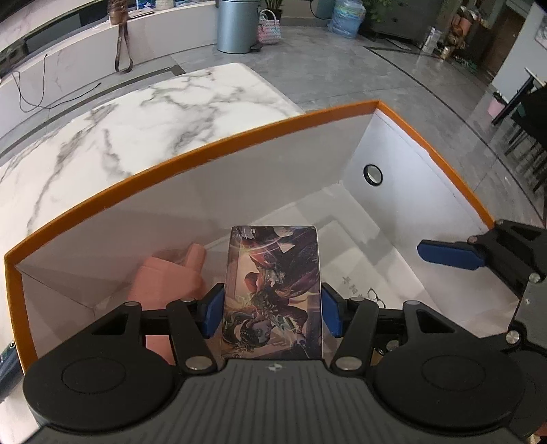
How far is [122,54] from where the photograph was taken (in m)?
0.970

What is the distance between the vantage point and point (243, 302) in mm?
130

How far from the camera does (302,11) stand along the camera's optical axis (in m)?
1.562

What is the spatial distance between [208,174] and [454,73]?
3.381 metres

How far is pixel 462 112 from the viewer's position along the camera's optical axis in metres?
1.412

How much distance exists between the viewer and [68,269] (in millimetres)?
118

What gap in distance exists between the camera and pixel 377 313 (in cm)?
8.6

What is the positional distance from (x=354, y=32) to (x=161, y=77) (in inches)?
67.65

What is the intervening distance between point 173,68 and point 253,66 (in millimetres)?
426

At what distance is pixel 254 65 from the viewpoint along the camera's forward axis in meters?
1.159

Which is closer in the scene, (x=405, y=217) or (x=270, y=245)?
(x=270, y=245)

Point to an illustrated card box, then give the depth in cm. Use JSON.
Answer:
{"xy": [274, 290], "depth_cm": 13.3}

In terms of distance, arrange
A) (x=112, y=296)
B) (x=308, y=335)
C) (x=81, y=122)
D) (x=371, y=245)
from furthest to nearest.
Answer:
(x=81, y=122), (x=371, y=245), (x=112, y=296), (x=308, y=335)

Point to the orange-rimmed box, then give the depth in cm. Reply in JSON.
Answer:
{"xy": [191, 157], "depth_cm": 12.5}

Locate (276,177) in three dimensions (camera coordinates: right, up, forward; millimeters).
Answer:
(1, 38, 191)

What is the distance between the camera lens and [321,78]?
1.179m

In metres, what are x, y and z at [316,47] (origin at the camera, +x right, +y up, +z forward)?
(0.288, 1.254, 1.432)

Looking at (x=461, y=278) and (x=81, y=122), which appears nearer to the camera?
(x=461, y=278)

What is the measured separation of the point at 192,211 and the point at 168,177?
4.0cm
